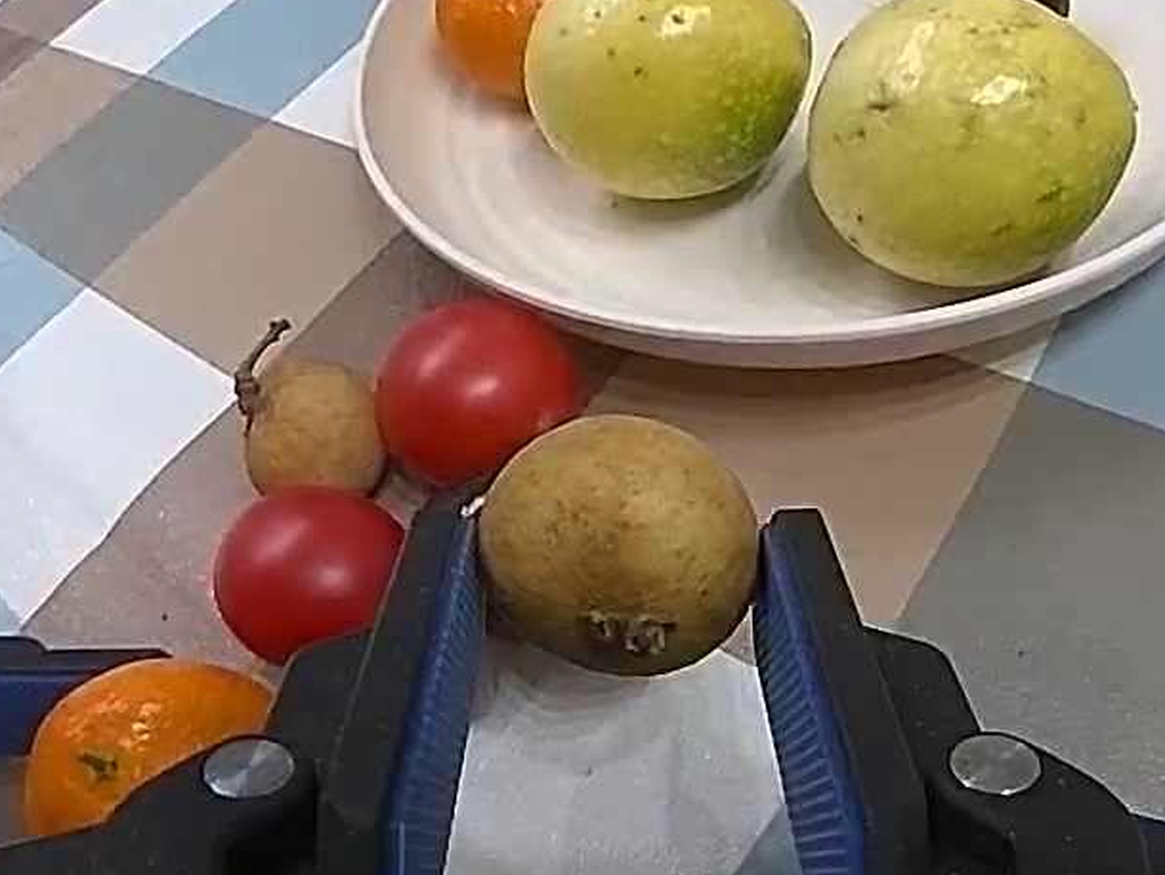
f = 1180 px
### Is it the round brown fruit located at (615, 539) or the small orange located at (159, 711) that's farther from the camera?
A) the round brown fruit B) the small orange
B)

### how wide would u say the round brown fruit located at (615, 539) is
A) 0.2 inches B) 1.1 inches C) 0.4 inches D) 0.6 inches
B)

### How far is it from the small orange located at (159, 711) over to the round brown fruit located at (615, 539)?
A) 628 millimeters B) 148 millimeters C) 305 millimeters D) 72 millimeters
D)

